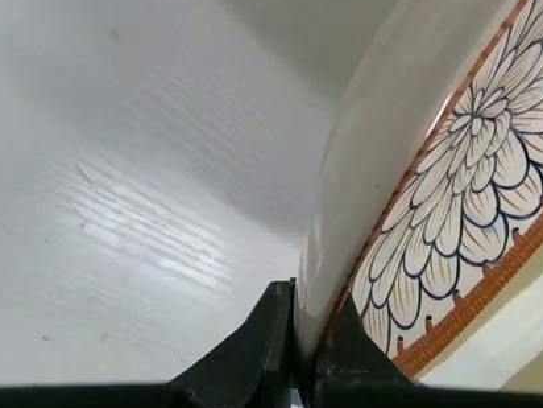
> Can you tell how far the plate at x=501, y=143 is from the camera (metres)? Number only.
0.184
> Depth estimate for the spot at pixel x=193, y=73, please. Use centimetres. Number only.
20.7
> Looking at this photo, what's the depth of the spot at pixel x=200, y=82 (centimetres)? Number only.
21.1
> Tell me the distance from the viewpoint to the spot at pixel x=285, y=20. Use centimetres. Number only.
20.7
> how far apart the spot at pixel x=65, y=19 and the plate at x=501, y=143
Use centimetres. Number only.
15.7
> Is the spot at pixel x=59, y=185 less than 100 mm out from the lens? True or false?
False.
